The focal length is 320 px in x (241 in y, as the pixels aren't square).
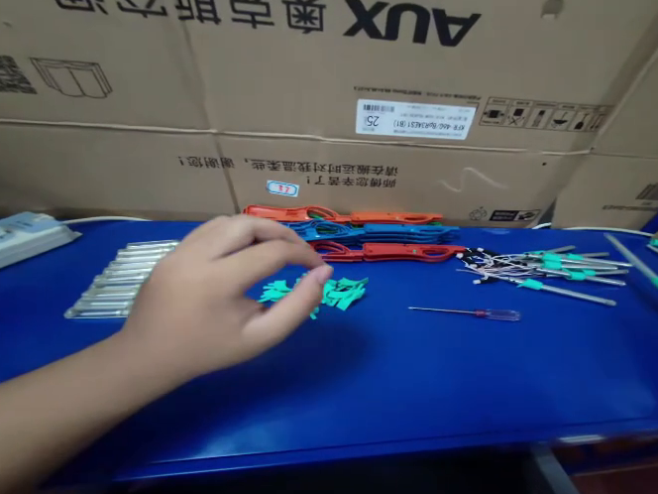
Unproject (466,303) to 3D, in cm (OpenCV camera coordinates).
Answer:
(16.4, 8.9, 35.5)

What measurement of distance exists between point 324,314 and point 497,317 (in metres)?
0.194

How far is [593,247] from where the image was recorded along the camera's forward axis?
0.527 m

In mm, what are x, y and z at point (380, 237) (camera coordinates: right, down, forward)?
(77, -18, 459)

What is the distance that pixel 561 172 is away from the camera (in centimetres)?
45.2

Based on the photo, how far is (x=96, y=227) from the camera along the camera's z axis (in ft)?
1.668

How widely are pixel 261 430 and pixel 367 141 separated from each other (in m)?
0.416

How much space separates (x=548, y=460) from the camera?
32.2 cm

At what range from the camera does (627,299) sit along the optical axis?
1.175 ft

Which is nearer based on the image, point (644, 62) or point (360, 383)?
point (360, 383)

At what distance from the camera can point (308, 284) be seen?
0.197m

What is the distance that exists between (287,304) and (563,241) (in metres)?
0.576

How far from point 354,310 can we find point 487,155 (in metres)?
0.328

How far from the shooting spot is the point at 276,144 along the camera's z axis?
0.426 metres

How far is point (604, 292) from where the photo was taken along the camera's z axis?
36.6cm

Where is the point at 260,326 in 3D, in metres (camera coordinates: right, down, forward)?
(-0.036, 0.058, 0.180)

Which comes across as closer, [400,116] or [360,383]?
[360,383]

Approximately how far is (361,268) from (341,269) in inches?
1.07

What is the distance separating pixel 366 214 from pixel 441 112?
0.672 ft

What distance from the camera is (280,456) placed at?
0.775 ft
